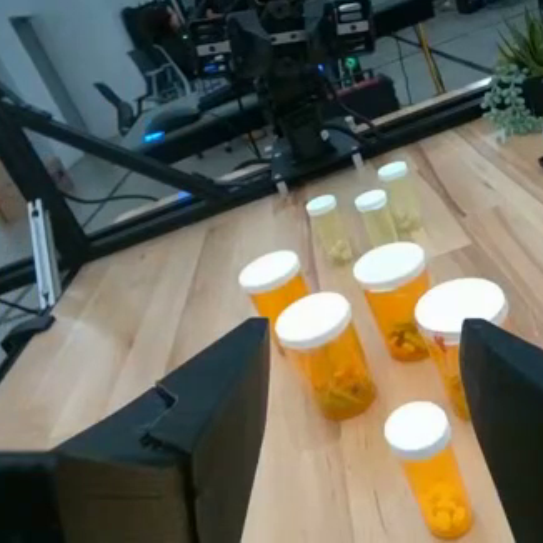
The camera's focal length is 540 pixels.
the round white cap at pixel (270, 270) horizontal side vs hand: left
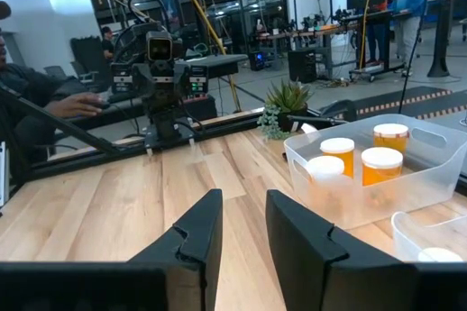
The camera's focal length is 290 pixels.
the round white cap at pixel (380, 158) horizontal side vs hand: right
